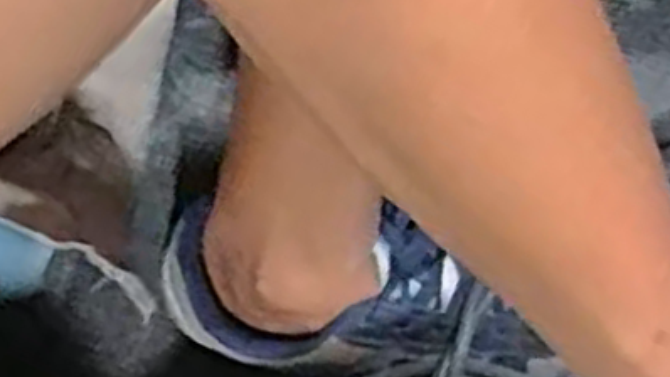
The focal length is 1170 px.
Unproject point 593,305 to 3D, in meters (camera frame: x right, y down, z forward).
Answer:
(0.062, 0.028, 0.274)

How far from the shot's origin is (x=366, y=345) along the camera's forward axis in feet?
1.731

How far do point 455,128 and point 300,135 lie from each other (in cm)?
22.4

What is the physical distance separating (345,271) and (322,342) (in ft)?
0.125

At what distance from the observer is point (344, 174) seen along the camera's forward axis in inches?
18.81

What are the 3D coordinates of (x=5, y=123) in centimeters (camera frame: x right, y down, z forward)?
(-10.1, -2.0, 38.0)

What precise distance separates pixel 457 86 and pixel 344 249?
26.7 centimetres

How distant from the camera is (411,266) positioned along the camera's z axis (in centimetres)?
51.7

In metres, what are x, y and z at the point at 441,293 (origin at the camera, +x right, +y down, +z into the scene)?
(0.049, 0.048, 0.531)

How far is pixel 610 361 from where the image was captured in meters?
0.287

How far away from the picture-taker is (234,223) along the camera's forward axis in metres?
0.508

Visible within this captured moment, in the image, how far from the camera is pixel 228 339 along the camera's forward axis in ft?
1.781

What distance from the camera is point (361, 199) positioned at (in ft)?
1.606

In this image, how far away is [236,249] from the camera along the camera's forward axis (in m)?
0.519

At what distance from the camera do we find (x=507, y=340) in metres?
0.544
